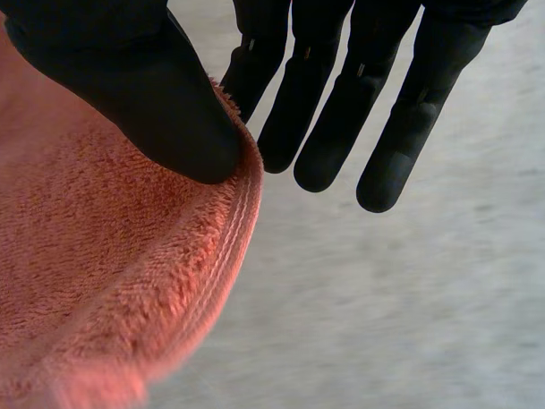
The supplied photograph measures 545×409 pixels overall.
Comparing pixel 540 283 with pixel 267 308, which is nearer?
pixel 267 308

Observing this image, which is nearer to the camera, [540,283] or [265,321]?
[265,321]

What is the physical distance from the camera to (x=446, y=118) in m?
0.630

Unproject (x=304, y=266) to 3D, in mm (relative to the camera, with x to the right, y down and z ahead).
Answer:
(49, 94, 539)

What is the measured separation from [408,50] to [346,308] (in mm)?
450

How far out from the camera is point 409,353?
0.561 metres

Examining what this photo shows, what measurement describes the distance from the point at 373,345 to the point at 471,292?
20.0 centimetres

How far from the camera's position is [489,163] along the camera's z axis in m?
0.639

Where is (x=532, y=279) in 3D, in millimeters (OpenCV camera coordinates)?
(467, 135, 630)

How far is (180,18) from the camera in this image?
0.541 metres

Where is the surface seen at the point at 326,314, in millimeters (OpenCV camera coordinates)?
(82, 167, 538)

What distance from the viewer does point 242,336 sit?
0.507 metres

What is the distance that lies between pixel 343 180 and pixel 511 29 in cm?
48.2

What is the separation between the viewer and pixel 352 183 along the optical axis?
0.572 meters

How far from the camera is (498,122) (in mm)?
654

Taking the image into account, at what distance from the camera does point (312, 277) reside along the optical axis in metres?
0.540

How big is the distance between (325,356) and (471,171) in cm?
41.0

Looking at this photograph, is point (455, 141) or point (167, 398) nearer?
point (167, 398)

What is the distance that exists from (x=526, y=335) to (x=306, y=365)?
40.3 cm

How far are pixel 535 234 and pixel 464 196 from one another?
0.162 meters

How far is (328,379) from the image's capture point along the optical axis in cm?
52.7
